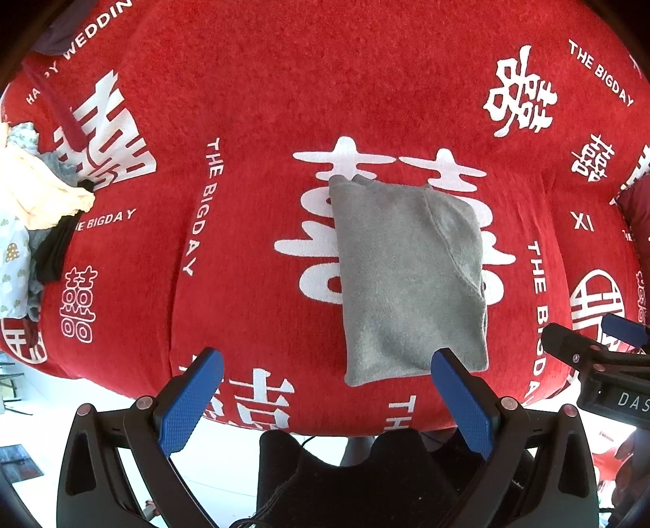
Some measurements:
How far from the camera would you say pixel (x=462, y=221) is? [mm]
I'd estimate 315 millimetres.
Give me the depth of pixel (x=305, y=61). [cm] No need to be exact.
It's roughly 28 centimetres from the lens.
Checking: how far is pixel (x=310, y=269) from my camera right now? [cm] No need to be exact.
About 36 centimetres from the camera.
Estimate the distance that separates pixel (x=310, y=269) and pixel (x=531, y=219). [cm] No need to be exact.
Estimated: 46 centimetres.
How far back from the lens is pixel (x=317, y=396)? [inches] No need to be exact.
Roughly 13 inches from the viewpoint.
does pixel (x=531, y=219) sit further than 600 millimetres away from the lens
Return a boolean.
false
